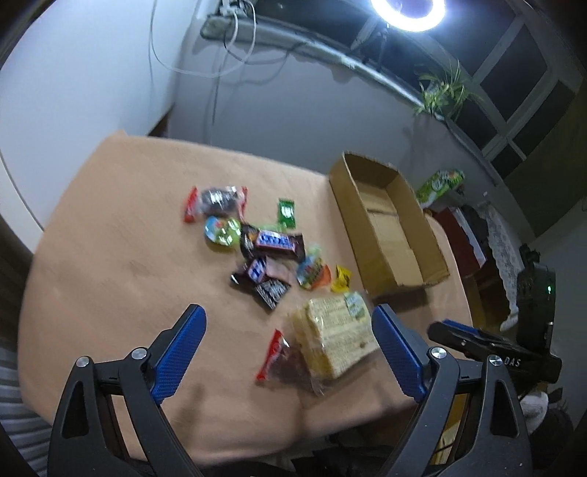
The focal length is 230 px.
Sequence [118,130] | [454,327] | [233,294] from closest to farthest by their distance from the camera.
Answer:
[454,327], [233,294], [118,130]

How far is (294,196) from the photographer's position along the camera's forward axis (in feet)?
1.18

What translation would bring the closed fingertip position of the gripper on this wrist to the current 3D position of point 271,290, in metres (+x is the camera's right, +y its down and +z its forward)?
(-0.020, 0.018, 0.119)

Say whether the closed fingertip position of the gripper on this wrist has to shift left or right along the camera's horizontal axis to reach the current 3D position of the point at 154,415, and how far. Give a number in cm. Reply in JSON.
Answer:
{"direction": "left", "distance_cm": 3.8}

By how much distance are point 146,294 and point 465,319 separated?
1.952 ft

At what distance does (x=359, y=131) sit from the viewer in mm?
724

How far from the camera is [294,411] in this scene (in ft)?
0.64

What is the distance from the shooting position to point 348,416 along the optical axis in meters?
0.21

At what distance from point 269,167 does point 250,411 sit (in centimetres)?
36.0

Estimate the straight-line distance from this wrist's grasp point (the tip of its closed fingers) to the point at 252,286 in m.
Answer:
0.12

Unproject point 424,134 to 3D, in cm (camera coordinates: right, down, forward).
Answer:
(53.3, -42.8, 69.9)

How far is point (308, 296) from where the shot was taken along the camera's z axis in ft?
0.91

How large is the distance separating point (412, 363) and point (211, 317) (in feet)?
0.67

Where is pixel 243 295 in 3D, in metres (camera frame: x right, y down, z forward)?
(-0.052, 0.058, 0.248)

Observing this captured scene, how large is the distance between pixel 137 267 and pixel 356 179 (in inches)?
16.49

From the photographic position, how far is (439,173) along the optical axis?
83.7cm

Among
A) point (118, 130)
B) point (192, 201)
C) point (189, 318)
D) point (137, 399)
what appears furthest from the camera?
point (118, 130)

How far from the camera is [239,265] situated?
0.27m

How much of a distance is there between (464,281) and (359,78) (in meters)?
1.08

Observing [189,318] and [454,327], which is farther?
[454,327]

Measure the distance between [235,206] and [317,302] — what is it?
0.16 meters

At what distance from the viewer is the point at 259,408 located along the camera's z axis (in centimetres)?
18.7

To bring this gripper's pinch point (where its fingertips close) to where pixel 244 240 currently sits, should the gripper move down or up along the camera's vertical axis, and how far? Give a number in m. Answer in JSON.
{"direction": "up", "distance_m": 0.038}

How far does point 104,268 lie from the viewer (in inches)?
7.56

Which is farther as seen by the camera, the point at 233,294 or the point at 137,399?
the point at 233,294

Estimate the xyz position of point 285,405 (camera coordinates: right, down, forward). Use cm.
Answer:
(-0.5, 17.4, 19.7)

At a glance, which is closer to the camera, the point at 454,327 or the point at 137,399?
the point at 137,399
